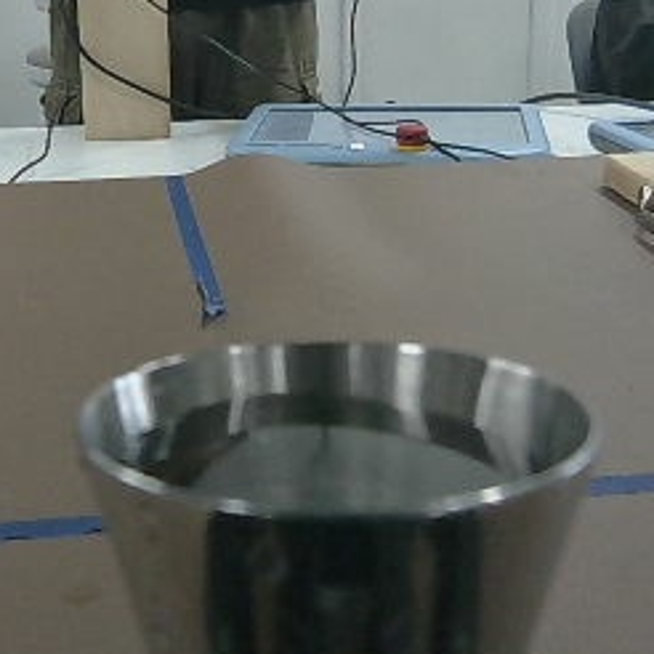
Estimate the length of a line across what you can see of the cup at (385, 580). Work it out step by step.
Real size: about 6.5 cm
Endpoints: (126, 580), (551, 580)
Size in the image = 551 - 126 = 425 px
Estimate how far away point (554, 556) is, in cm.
19.4
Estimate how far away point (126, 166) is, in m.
1.21
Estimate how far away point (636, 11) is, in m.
1.58
